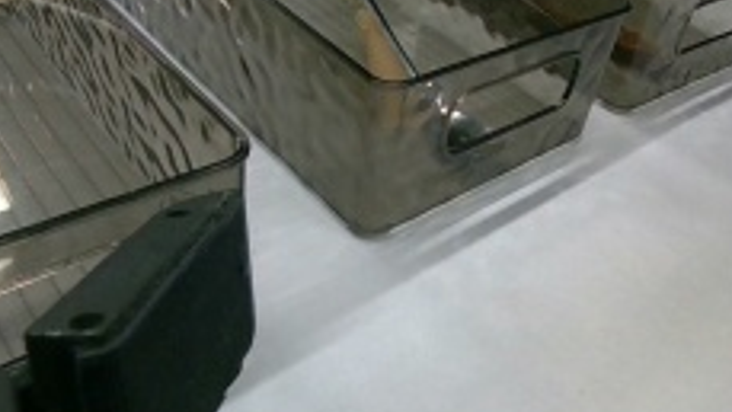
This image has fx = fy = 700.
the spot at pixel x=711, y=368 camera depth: 25 centimeters.
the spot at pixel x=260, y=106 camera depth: 32 centimeters.
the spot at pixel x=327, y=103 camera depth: 27 centimeters.
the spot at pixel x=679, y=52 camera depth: 37 centimeters.
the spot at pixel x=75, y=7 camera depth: 29 centimeters.
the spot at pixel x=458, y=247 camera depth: 29 centimeters.
